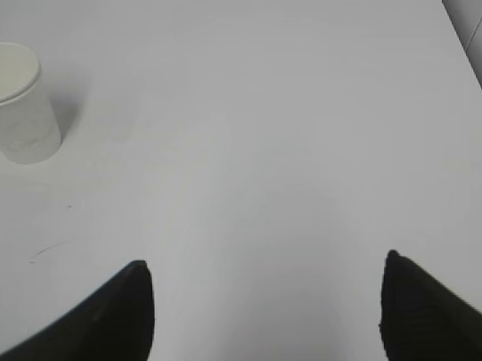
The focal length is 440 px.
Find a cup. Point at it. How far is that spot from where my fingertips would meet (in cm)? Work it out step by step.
Where the fingertips would meet: at (268, 289), depth ≈ 12.1 cm
Cup: at (17, 102), depth ≈ 35.3 cm
Ahead = object depth − fingertip depth = 35.3 − 12.1 = 23.2 cm
Right of the fingertips ≈ -20.3 cm
Down from the fingertips ≈ -10.2 cm
Distance = √(ahead² + right² + down²) = √(23.2² + (-20.3)² + (-10.2)²) = 32.5 cm
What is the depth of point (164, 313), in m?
0.339
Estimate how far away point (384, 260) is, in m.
0.378
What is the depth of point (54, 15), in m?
0.537
